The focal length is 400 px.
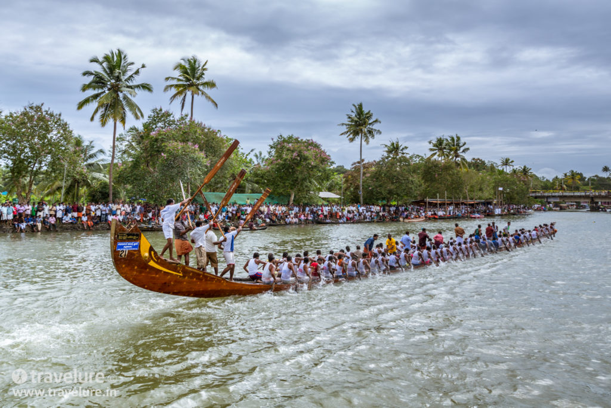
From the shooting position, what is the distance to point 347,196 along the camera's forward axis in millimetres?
60312

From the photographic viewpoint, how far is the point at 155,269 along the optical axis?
938 centimetres

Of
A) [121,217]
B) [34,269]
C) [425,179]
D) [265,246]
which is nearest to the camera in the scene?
[34,269]

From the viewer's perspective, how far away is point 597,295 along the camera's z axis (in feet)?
44.4

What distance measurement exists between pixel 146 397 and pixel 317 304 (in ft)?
19.2

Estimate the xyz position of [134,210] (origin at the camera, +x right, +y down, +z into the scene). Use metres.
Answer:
(-12.97, 0.50, 30.28)

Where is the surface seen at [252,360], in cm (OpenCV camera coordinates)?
(-101, 297, 757)

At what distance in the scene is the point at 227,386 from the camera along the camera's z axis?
661 centimetres

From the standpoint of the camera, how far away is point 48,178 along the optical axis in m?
31.2

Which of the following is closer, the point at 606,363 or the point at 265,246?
the point at 606,363

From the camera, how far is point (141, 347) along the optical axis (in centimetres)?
795

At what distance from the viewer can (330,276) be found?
1370cm

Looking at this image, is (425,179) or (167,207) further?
(425,179)

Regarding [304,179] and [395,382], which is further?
[304,179]

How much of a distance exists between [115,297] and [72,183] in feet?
98.5

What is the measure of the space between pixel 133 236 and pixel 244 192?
3599 cm

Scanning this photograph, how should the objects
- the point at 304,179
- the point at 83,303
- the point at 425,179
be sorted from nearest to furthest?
the point at 83,303
the point at 304,179
the point at 425,179

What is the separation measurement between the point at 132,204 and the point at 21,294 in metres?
21.2

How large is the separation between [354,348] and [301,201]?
35516mm

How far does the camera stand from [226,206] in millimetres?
34969

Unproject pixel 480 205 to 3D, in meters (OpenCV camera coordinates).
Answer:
(31.52, 0.32, 71.81)

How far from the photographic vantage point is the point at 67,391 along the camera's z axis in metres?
6.30

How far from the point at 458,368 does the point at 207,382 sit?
460 centimetres
